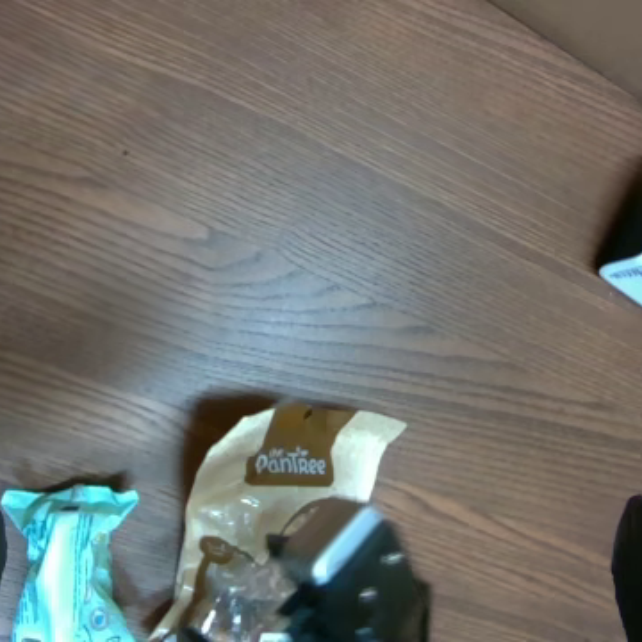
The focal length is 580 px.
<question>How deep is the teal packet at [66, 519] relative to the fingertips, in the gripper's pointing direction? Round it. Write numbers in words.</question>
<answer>Eighteen centimetres</answer>
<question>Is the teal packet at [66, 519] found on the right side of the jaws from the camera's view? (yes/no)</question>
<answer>No</answer>
